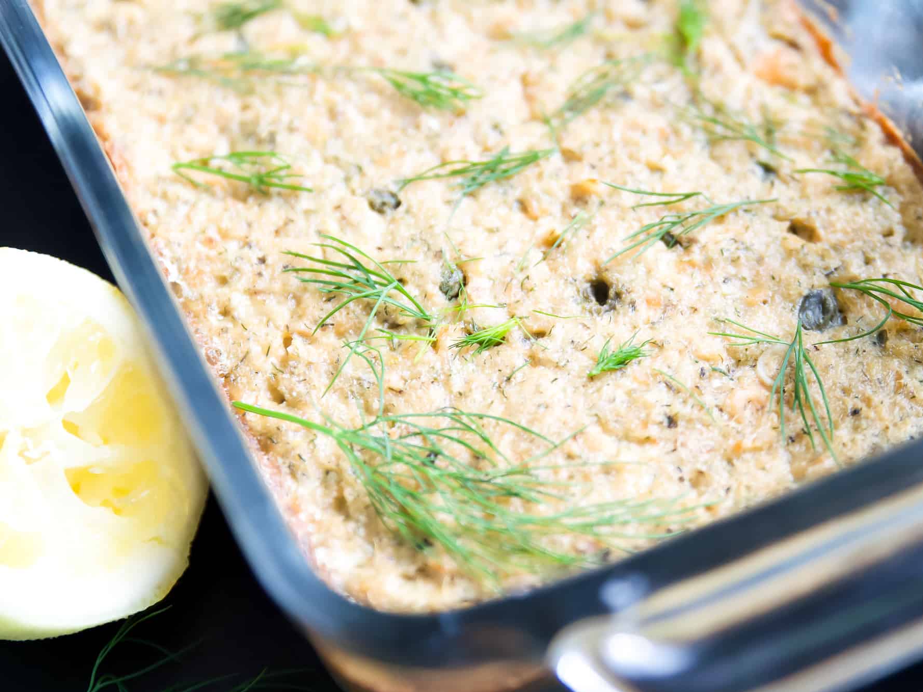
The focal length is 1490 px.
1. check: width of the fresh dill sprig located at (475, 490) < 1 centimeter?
no
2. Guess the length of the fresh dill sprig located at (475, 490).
I'd put the fresh dill sprig located at (475, 490) at 7.2 centimeters.
